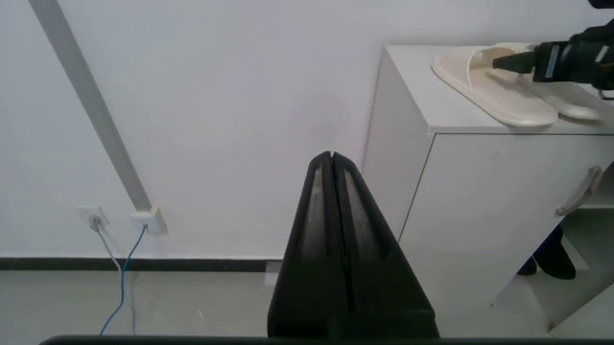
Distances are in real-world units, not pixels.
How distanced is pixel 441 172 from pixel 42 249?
4.205 ft

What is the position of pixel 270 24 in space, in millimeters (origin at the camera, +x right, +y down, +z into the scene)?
(-68, -287, 592)

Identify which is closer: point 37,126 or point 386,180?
point 386,180

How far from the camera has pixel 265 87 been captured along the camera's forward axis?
675mm

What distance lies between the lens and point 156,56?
62.6cm

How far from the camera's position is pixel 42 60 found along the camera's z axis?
634 mm

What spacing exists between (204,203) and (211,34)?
1.578ft

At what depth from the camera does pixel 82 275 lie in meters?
1.127

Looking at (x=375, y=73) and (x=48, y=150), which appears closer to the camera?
(x=375, y=73)

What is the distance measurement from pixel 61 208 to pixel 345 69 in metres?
0.908

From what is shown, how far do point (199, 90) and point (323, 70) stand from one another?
0.883 ft

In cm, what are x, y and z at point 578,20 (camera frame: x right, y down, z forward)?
(51.8, -29.8, 59.9)

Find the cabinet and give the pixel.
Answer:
(481, 211)

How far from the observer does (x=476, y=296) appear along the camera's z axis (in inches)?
27.43

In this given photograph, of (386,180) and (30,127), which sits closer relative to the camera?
(386,180)

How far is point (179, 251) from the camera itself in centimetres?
106.9

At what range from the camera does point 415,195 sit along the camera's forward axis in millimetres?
451

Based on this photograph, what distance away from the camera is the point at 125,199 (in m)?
0.897
